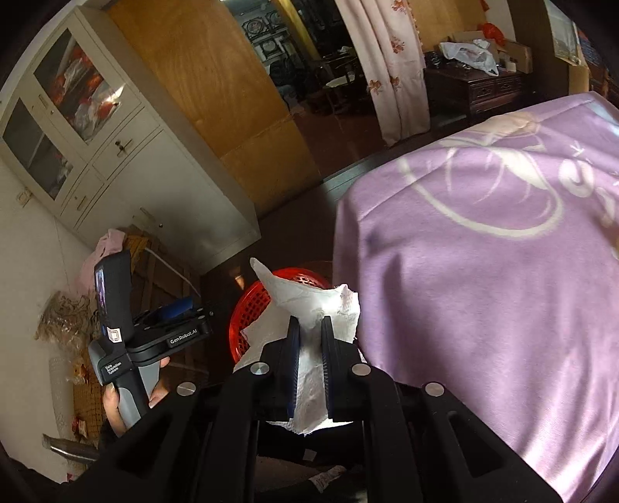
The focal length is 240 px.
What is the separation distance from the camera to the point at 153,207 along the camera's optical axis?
3.221 ft

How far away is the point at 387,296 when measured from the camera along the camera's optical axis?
0.152m

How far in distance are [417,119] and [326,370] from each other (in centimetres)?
197.1

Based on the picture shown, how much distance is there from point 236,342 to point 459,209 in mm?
397

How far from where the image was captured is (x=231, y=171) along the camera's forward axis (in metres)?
1.410

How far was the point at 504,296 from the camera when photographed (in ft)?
0.360

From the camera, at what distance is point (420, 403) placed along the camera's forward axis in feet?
0.204

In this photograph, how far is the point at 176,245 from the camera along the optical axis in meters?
1.206

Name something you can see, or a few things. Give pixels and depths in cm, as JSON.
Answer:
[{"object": "purple cloth", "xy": [483, 271], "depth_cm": 12.3}]

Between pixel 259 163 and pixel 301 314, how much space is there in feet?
4.974

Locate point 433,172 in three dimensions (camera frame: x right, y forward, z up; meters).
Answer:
(0.106, 0.175, 0.078)

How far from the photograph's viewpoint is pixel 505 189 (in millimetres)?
145

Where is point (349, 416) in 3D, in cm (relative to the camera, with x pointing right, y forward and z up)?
(1.2, 6.5, -5.0)

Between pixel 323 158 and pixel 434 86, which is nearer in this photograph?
pixel 434 86

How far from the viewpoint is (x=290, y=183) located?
1.621 metres

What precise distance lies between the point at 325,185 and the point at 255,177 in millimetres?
474

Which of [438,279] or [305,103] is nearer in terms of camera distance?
[438,279]
